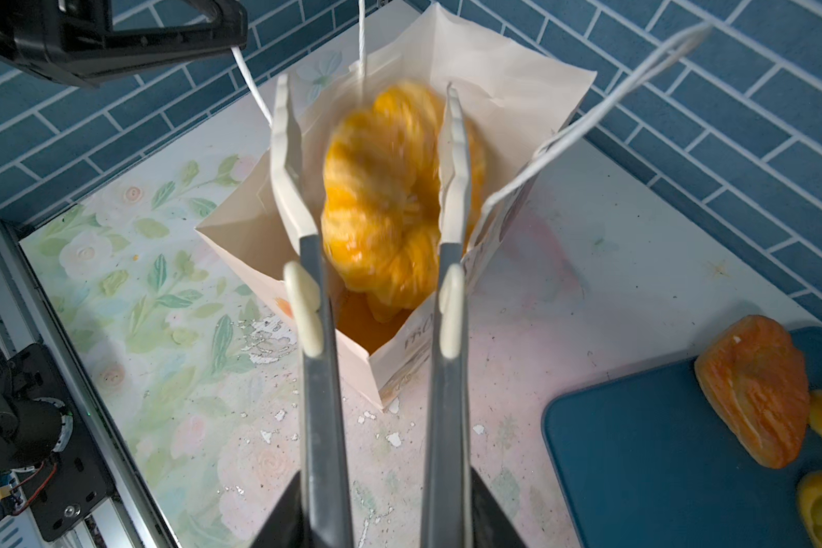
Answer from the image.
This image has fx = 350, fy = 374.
Prompt: Which side of the image is free of the dark blue tray near (680, 511), right or left?
Response: left

Prompt: Tapping the dark blue tray near (680, 511) on its left edge sends it which way, away from the centre or toward the centre of the image?
Response: away from the centre

